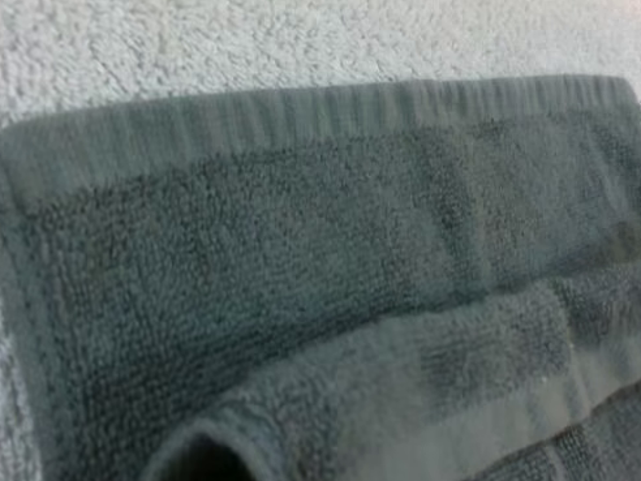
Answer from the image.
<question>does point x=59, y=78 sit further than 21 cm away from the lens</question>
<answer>Nope</answer>
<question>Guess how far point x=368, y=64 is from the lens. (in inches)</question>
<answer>About 6.1 in</answer>
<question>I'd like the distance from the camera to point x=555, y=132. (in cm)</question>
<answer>About 18.8 cm</answer>
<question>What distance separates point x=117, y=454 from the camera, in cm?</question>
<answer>About 9.8 cm</answer>
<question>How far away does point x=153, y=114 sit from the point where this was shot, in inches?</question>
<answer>About 4.4 in</answer>
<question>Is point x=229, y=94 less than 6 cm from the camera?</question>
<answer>Nope</answer>
